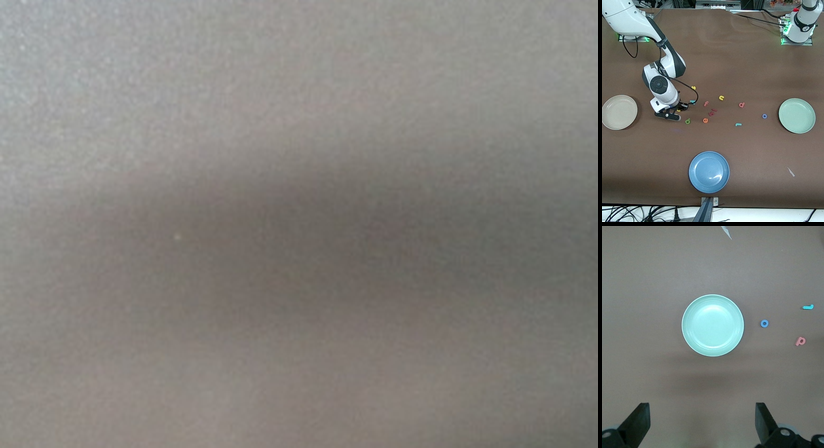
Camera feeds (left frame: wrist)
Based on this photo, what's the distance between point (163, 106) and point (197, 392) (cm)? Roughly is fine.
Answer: 5
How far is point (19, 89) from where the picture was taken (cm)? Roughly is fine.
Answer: 14
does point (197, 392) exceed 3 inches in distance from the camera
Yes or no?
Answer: Yes.
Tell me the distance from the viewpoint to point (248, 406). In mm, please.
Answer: 147
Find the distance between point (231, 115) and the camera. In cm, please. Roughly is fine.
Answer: 14
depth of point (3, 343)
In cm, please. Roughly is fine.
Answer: 14
